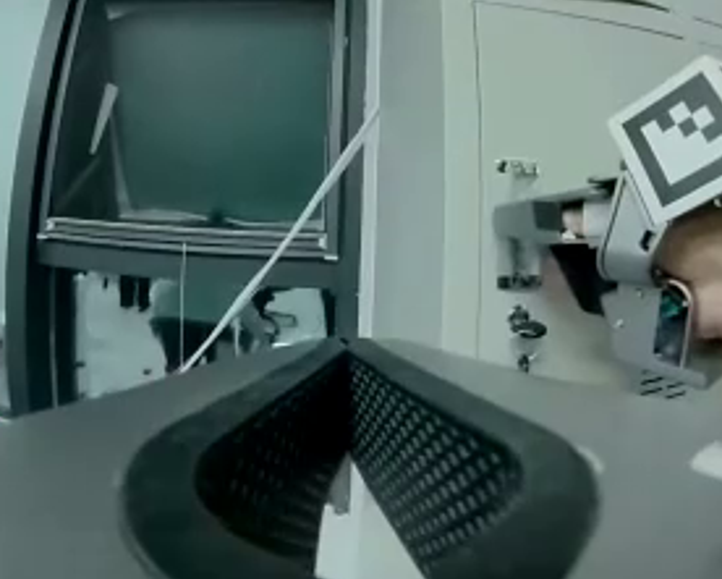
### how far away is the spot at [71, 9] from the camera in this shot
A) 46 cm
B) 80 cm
B)

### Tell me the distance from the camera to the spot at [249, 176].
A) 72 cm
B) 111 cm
B)

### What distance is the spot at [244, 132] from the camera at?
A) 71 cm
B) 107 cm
B)

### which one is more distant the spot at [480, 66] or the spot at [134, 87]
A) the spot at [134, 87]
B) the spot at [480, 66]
A)

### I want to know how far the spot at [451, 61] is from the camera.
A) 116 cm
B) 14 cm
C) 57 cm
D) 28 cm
D)

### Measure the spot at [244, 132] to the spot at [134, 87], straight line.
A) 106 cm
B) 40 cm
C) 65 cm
B)

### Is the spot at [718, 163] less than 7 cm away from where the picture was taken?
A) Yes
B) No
B)

